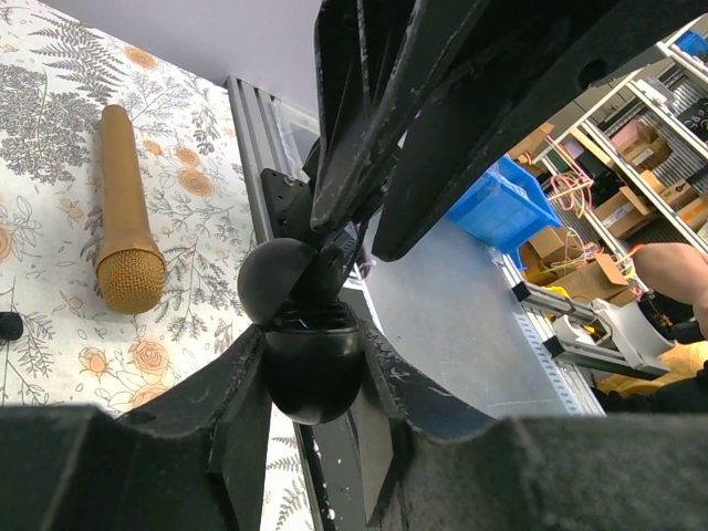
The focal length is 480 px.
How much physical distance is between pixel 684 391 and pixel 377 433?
1.128 meters

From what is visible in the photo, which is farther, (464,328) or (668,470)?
(464,328)

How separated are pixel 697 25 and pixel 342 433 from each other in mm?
4671

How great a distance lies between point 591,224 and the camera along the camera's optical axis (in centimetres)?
388.1

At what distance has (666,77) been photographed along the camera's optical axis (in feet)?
12.923

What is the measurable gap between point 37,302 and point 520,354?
0.621 m

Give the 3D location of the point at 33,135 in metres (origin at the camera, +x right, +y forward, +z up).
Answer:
(-0.278, 0.391, 0.113)

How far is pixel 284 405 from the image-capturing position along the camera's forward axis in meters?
0.107

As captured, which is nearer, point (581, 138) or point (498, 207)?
point (498, 207)

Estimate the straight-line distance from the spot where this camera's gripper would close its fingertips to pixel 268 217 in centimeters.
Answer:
39.8

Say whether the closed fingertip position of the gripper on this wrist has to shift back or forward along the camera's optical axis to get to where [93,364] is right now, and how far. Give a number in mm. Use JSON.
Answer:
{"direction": "forward", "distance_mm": 154}

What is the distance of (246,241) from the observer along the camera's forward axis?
0.482m

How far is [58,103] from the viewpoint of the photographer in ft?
1.424

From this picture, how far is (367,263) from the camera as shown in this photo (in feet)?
1.947

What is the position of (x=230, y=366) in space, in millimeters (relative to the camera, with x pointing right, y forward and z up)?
(-26, 99, -21)

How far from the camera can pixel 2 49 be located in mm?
432

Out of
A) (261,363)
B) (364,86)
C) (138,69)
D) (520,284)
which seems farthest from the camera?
(520,284)

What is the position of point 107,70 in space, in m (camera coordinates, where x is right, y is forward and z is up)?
(-0.278, 0.517, 0.221)

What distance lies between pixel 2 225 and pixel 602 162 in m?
4.342

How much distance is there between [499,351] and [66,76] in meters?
0.624

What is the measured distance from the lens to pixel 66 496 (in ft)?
0.102

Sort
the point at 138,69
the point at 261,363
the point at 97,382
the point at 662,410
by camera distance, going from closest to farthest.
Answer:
the point at 261,363 < the point at 97,382 < the point at 138,69 < the point at 662,410

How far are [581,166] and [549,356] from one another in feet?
12.487

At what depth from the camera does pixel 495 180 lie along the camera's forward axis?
800 mm

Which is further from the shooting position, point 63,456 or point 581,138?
point 581,138

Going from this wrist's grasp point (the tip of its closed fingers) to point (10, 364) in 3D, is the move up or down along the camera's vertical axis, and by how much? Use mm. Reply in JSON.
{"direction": "down", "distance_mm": 40}

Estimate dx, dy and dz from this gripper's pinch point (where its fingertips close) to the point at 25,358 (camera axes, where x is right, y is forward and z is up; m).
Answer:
(-0.190, 0.129, -0.038)
